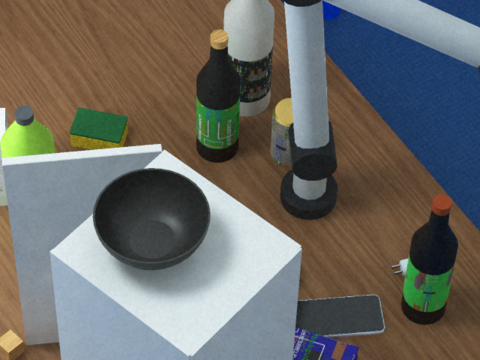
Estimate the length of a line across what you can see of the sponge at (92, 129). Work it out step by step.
Physical size ≈ 9.8 cm
Edge pixels: (72, 126), (126, 136)
Apparent size = √((126 - 72)² + (136 - 126)²) = 55 px
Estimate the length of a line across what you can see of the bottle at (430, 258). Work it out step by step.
Physical size ≈ 7.4 cm
Edge pixels: (409, 254), (454, 263)
Apparent size = √((454 - 409)² + (263 - 254)²) = 46 px
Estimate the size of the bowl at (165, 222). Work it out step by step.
Physical size ≈ 16.0 cm
Edge pixels: (96, 200), (205, 236)
Apparent size = √((205 - 96)² + (236 - 200)²) = 115 px
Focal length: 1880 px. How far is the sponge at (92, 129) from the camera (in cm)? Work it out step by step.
Depth = focal length · physical size / apparent size = 1880 · 9.8 / 55 = 335.0 cm
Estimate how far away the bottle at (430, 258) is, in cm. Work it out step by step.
Depth = focal length · physical size / apparent size = 1880 · 7.4 / 46 = 302.4 cm
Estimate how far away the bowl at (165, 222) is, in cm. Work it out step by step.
Depth = focal length · physical size / apparent size = 1880 · 16.0 / 115 = 261.6 cm
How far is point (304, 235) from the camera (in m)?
3.275
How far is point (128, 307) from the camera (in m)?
2.585
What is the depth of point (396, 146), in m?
3.396
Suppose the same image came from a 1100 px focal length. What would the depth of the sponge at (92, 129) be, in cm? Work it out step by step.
Depth = focal length · physical size / apparent size = 1100 · 9.8 / 55 = 196.0 cm
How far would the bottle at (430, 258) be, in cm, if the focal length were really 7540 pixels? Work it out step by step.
Depth = focal length · physical size / apparent size = 7540 · 7.4 / 46 = 1213.0 cm
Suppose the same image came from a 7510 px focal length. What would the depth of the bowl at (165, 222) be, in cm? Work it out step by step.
Depth = focal length · physical size / apparent size = 7510 · 16.0 / 115 = 1044.9 cm
